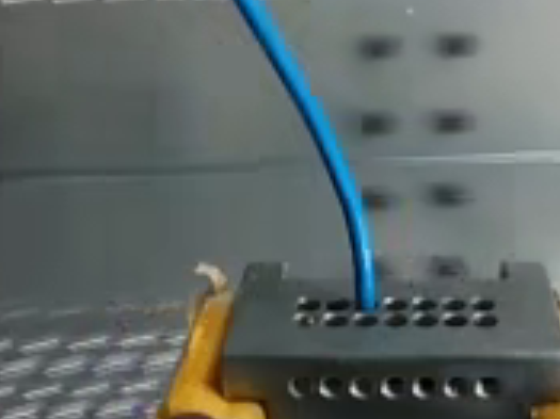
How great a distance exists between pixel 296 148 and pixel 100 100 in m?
0.08

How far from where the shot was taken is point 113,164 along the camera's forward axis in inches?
15.68

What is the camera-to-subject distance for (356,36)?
37.9 cm

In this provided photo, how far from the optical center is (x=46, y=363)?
0.42 meters

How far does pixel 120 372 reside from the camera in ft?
1.36

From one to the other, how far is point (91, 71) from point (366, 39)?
4.33 inches

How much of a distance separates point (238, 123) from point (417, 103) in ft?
0.24

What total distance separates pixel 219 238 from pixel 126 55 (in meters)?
0.08

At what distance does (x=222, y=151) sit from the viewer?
0.39 meters

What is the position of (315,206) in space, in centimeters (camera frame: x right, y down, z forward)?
(1.4, -0.1, 39.3)

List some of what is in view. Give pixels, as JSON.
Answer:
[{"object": "connector", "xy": [395, 334]}]

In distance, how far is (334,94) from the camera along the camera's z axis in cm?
38.4

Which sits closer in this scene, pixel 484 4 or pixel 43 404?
pixel 484 4

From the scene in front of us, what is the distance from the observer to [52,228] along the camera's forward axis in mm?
406

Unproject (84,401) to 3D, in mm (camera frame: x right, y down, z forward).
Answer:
(-82, 81, 419)

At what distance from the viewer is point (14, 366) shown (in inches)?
16.48

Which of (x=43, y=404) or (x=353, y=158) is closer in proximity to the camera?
(x=353, y=158)
